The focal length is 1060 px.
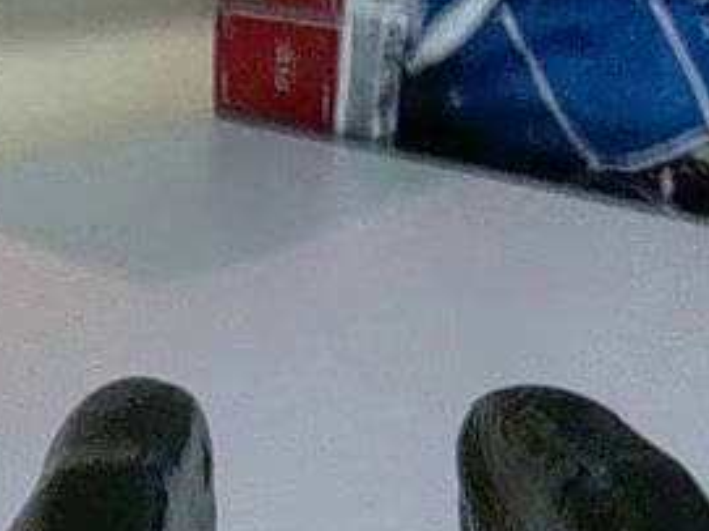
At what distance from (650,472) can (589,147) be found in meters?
0.84

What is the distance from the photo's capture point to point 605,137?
35.23 inches

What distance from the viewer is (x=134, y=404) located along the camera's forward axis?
0.09m

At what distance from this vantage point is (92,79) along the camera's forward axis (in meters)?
0.89

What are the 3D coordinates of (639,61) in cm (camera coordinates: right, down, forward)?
(22.8, -16.3, 89.7)

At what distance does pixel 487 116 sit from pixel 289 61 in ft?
0.59

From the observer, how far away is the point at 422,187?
787mm

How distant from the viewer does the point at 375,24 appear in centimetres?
92.8

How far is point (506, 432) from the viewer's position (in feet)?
0.31

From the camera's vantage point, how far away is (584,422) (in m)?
0.09

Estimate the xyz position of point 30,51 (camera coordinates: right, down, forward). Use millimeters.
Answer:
(-256, -168, 828)

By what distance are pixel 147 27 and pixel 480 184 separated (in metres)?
0.33

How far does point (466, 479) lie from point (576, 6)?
856 millimetres

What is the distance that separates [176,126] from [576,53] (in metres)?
0.33

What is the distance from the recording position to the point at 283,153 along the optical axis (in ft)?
2.77

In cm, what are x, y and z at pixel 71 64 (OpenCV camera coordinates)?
(-23.2, -16.4, 86.4)

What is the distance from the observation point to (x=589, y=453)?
0.08 metres
